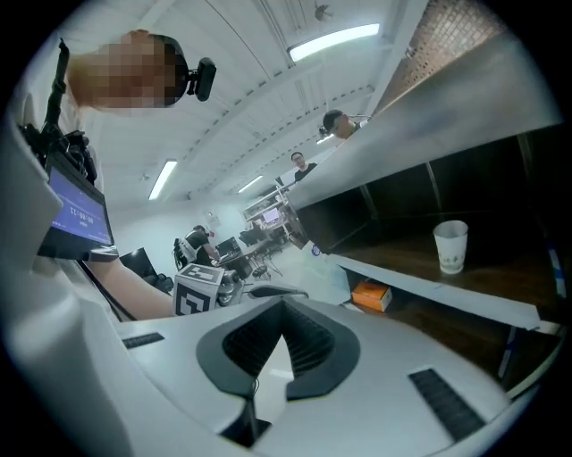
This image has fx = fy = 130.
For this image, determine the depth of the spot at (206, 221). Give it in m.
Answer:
3.54
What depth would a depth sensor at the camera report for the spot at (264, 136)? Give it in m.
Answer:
2.77
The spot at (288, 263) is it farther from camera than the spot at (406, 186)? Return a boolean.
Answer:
true
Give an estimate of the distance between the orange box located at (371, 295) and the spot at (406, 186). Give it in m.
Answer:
0.48
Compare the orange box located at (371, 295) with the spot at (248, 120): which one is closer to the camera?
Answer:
orange box located at (371, 295)
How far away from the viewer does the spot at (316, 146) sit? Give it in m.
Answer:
3.67
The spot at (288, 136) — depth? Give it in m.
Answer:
3.01
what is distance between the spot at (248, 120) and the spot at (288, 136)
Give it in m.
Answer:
1.29
